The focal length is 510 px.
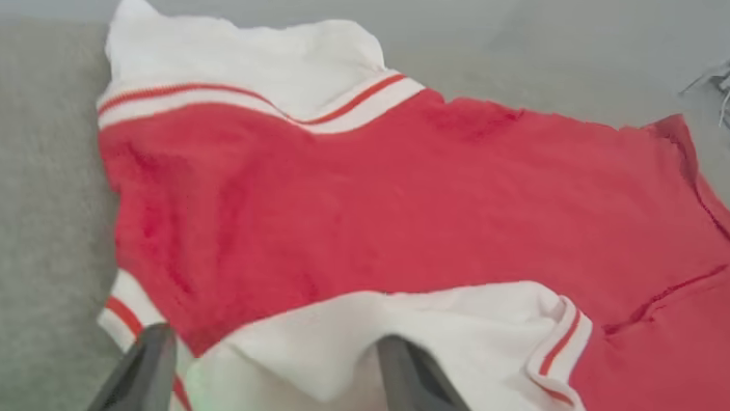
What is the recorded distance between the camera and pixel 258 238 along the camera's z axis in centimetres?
19.1

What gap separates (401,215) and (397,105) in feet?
0.262

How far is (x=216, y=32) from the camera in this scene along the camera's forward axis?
0.264 meters

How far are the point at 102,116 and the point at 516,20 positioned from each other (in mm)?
498

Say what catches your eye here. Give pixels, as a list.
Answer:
- folded sleeve (349, 380)

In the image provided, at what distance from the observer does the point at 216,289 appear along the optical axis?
0.166 meters

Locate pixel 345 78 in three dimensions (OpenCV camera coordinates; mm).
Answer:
(-11, -69, 285)

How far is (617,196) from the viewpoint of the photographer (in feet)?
1.200

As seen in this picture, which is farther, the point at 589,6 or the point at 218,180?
the point at 589,6

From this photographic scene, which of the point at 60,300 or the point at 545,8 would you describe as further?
the point at 545,8

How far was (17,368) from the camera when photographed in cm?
12.4

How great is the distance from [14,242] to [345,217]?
12.7 centimetres

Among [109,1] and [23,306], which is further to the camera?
[109,1]

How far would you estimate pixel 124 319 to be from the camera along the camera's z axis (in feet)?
0.472

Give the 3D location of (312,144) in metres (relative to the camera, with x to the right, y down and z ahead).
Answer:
(-0.025, -0.029, 0.243)

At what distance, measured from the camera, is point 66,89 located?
0.671 feet

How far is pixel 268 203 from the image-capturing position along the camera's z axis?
0.671 ft

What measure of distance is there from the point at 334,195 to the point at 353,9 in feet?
0.966
